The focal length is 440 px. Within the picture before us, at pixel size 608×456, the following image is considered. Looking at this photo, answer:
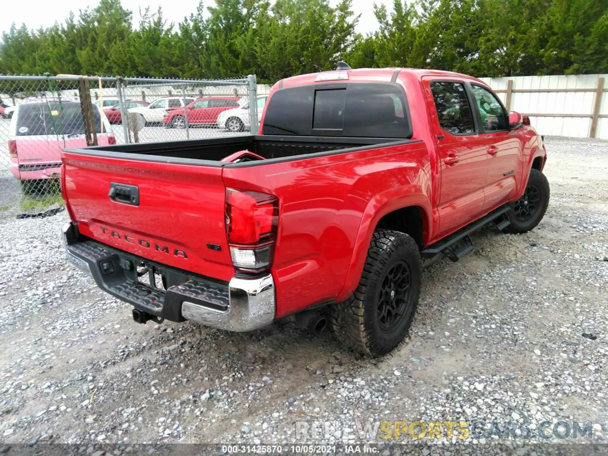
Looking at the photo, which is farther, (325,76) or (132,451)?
(325,76)

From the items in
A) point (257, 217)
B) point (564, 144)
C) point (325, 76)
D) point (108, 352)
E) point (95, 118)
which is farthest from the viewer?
point (564, 144)

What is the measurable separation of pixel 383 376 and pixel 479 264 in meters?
2.32

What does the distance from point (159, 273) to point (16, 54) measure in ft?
176

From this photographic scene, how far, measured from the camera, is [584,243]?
516cm

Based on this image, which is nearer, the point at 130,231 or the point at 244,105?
the point at 130,231

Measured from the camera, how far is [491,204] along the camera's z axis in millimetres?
4508

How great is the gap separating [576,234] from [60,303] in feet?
19.0

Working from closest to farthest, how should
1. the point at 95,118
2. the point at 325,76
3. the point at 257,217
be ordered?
the point at 257,217
the point at 325,76
the point at 95,118

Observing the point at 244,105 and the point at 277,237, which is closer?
the point at 277,237

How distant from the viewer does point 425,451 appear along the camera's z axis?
2.29 metres

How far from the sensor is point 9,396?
2742mm

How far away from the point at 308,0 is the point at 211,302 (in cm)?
3695

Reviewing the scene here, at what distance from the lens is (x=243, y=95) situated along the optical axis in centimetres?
1338

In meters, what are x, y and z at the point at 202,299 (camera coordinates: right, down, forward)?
(-0.52, 0.37, 2.27)

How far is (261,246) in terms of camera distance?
2.14 meters

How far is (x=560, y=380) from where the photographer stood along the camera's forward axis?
110 inches

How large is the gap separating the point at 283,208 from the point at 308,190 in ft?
0.66

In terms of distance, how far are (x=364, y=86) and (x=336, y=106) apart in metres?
0.32

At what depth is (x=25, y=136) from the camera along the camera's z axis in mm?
7020

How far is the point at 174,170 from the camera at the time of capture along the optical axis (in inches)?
89.5

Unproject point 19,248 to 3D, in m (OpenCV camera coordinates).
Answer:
(-3.36, 0.24, 5.26)

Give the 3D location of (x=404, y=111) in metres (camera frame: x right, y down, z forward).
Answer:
(0.78, -0.90, 3.46)
